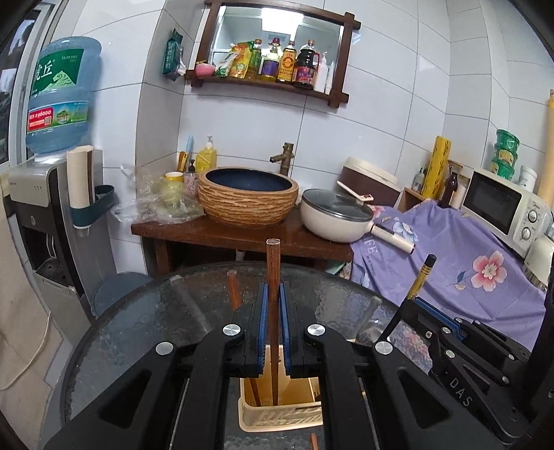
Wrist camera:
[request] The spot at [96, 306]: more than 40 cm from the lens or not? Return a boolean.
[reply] true
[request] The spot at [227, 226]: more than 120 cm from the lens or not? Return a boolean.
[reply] false
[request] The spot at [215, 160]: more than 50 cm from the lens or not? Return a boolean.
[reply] true
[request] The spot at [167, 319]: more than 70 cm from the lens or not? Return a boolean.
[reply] false
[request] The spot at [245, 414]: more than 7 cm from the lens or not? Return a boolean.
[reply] true
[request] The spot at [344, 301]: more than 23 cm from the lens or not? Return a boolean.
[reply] true
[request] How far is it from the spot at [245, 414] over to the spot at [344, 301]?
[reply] 40.4 cm
